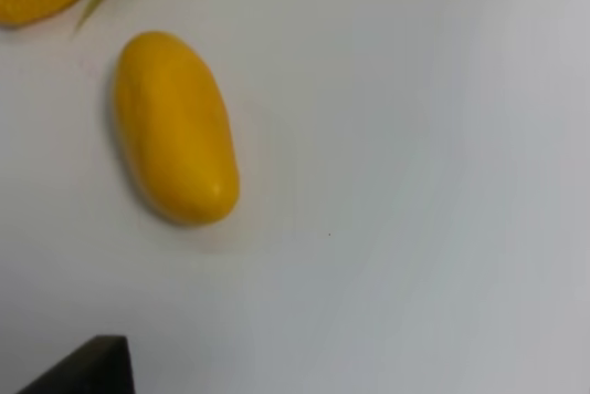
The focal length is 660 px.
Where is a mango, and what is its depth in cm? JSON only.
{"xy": [174, 134], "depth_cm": 32.8}
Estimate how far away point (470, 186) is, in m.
0.372
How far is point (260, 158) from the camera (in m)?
0.366
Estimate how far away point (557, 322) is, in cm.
34.9
